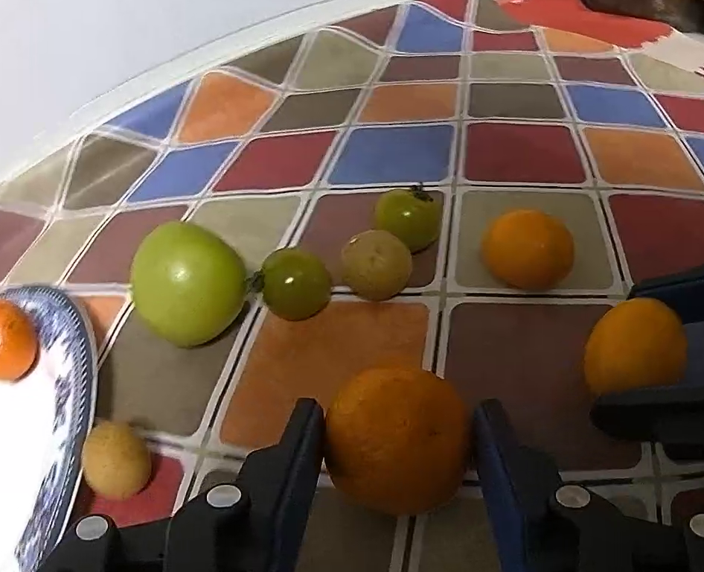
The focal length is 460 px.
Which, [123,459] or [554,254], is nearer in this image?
[123,459]

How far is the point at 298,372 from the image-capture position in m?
0.166

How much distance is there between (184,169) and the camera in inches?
11.98

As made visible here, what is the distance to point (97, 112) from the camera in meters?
0.316

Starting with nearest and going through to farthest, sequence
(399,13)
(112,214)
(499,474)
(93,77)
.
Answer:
(499,474), (112,214), (93,77), (399,13)

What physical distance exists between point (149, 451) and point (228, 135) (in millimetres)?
253

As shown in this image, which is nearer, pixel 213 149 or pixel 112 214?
pixel 112 214

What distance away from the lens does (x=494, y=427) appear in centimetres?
9.9

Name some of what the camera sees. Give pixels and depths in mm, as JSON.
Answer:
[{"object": "big green apple", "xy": [187, 282], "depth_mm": 161}, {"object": "large orange", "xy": [397, 439], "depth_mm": 102}]

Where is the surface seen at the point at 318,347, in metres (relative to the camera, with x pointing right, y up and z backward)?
(-0.013, -0.023, -0.172)

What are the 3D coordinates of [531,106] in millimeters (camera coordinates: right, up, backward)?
(122, 125, -281)

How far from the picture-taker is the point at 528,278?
0.525ft

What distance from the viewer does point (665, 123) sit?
0.248 m

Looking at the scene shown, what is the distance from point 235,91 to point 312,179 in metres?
0.153

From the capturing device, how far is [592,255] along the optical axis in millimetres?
178

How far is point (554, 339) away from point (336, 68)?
0.320 metres

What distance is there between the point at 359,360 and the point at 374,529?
0.205 ft

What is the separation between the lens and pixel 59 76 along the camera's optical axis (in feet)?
0.933
